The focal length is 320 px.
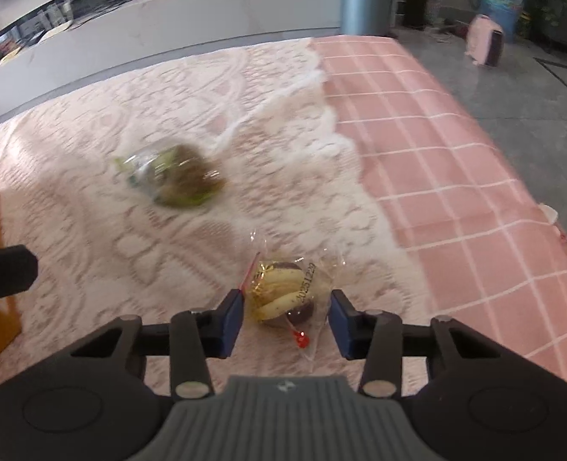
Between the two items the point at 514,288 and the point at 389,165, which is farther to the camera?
the point at 389,165

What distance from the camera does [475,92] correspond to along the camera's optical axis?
998 millimetres

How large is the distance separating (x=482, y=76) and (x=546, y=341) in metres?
1.38

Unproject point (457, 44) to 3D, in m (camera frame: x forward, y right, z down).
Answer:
(1.270, 0.898, -0.954)

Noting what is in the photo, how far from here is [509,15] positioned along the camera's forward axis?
1.23 metres

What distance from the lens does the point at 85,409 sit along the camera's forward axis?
0.04 meters

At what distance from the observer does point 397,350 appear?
0.242 feet

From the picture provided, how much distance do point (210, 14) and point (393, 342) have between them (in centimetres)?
158.6

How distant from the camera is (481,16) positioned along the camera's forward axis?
103.2cm

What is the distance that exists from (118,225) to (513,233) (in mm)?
292

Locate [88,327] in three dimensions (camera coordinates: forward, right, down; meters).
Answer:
(0.173, -0.126, 0.064)

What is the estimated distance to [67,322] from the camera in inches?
6.87

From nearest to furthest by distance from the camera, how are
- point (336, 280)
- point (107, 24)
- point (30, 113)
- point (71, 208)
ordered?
point (336, 280), point (71, 208), point (30, 113), point (107, 24)

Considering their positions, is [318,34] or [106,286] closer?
[106,286]

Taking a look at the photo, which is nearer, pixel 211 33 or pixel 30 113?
pixel 30 113

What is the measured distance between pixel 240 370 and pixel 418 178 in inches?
7.23

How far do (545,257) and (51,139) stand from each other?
509mm

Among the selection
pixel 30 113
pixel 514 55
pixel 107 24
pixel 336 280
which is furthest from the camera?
pixel 514 55

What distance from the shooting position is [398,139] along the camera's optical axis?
0.835ft

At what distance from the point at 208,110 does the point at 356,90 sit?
0.15 m

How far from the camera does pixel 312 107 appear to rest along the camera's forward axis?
283mm

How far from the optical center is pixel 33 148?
297 millimetres

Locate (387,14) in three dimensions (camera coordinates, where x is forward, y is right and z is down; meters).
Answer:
(1.142, 0.462, -0.964)
